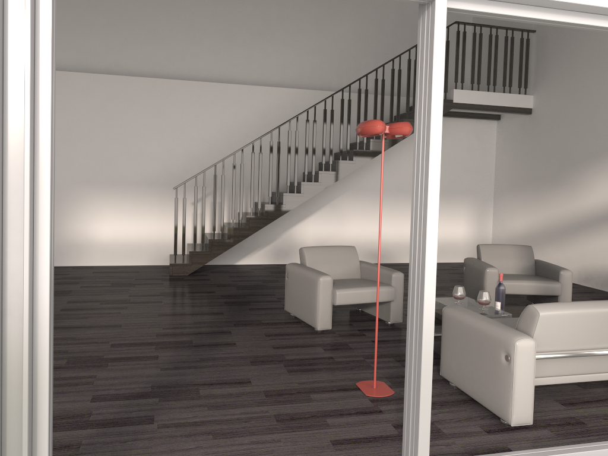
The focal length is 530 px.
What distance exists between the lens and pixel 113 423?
9.68 feet

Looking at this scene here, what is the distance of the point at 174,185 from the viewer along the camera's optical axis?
28.0 feet

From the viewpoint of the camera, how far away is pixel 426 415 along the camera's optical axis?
2.31 m

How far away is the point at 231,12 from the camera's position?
961cm

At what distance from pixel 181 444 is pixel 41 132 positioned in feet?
5.75

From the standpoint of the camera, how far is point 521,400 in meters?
2.98

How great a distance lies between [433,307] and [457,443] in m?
1.03

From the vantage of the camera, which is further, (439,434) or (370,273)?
(370,273)

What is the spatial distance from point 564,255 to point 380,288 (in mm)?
4571

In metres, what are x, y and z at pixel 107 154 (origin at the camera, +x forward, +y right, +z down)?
(8.26, -3.08, -0.84)

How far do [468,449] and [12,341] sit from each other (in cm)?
225

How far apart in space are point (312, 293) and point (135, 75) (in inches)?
242

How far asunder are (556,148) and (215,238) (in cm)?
555

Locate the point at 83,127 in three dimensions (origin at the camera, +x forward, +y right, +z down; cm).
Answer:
(816, -342, -124)

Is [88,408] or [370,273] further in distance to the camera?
[370,273]

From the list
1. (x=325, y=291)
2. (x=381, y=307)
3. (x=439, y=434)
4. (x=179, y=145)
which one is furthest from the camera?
(x=179, y=145)

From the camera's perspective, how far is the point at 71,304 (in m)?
5.69

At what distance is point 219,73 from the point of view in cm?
961

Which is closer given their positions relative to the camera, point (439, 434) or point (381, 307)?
point (439, 434)

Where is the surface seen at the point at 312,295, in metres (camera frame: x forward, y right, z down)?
(4.94, 0.08, 0.82)

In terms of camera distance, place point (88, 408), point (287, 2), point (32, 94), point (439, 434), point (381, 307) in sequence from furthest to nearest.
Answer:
point (287, 2), point (381, 307), point (88, 408), point (439, 434), point (32, 94)

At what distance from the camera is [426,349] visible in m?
2.29

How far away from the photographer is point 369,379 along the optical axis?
147 inches
